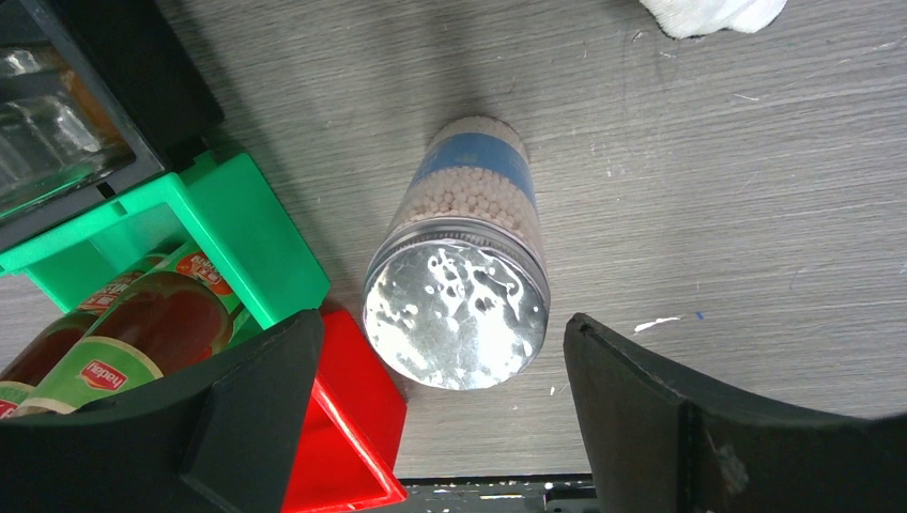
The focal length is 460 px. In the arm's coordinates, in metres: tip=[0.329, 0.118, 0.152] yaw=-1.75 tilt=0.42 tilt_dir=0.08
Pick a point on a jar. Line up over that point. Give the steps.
Jar: at (458, 296)
Going straight down, the gripper lands at: (438, 318)
Error right in the picture ≈ 0.008 m
Error up in the picture ≈ 0.015 m
Picture right, in the arm's axes = (cos(yaw), sin(yaw)) = (cos(-1.75), sin(-1.75)) = (-0.178, -0.984)
Picture up, in the arm's axes = (-sin(yaw), cos(yaw)) = (0.984, -0.178)
Move = error right × picture right + error up × picture up = 0.008 × (-0.178, -0.984) + 0.015 × (0.984, -0.178) = (0.013, -0.011) m
Target = tip + move = (0.329, 0.118) + (0.013, -0.011) = (0.342, 0.107) m
Distance to move = √(0.013² + (-0.011)²) = 0.017 m
Already lined up (within 0.02 m)? 0.017 < 0.02, so yes
